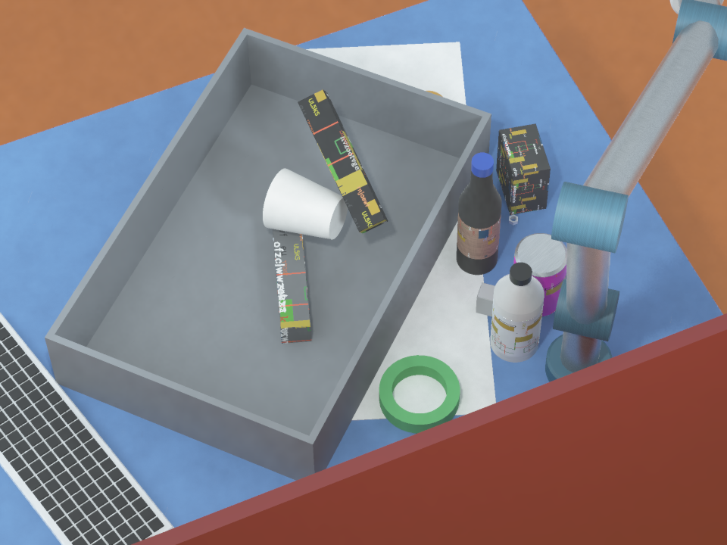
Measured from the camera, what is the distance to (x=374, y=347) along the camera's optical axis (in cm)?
281.1

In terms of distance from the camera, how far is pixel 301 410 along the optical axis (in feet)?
9.330

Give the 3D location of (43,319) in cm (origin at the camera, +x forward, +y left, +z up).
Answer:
(293.7, 45.5, -6.6)

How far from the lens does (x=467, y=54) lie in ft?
10.507

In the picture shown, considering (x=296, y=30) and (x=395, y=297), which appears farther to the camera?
(x=296, y=30)

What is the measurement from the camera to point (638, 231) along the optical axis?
3.010 m

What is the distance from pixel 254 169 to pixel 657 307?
632 mm

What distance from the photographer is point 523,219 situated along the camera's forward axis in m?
3.025

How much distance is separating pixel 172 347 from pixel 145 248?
0.169m

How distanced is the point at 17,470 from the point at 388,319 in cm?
54.1

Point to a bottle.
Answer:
(516, 315)

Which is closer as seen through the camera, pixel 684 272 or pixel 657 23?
pixel 684 272

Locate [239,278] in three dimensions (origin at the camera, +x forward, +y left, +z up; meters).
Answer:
(2.968, 0.178, -0.008)

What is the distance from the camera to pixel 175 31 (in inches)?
160.09

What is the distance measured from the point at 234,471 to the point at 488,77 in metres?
0.778

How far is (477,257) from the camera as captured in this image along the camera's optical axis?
9.620ft

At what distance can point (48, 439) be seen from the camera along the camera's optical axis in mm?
2807

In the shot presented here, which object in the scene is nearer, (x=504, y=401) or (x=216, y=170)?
(x=504, y=401)
